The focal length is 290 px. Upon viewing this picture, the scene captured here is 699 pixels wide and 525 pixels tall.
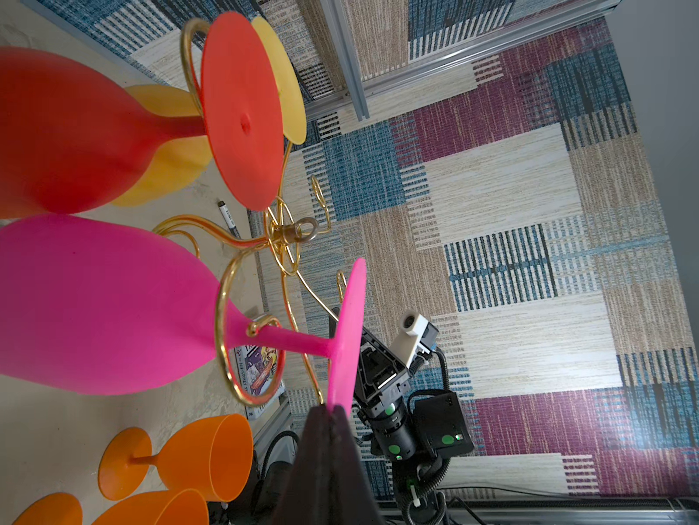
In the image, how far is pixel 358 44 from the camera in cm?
62.9

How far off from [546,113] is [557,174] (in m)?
0.136

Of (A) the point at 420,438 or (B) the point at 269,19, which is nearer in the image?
(A) the point at 420,438

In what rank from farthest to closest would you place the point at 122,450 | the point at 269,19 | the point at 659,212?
the point at 659,212 → the point at 269,19 → the point at 122,450

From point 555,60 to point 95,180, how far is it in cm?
91.7

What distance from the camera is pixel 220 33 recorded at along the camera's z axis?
10.3 cm

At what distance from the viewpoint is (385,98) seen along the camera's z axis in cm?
78.0

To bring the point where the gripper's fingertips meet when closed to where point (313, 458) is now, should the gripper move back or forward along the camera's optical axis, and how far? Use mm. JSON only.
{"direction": "back", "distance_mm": 27}

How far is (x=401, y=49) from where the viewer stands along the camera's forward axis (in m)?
0.678

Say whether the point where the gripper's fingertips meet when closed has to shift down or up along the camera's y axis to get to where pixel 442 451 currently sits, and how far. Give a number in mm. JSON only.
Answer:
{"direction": "down", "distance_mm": 184}

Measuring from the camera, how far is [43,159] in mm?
115

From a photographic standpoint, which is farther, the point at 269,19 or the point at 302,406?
the point at 302,406

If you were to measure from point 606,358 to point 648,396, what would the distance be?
0.101 metres

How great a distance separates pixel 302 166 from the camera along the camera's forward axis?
83.0cm

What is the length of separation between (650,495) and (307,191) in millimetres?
1022

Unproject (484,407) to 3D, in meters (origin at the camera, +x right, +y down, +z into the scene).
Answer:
(0.325, 0.328, 0.755)

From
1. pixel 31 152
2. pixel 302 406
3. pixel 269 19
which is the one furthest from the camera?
pixel 302 406

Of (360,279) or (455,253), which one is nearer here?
(360,279)

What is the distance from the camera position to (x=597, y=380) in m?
0.708

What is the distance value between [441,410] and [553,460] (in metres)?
0.541

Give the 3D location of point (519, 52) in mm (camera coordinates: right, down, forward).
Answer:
(401, -467, 720)

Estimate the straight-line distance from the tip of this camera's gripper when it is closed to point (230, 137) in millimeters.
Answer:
102

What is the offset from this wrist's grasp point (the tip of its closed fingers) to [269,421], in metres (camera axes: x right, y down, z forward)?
(-0.194, 0.320, 0.632)

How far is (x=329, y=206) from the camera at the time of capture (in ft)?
2.681

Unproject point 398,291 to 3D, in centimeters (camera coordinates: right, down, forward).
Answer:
(12.2, 6.9, 78.3)

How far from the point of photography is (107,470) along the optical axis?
345 mm

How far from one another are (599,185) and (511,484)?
2.235ft
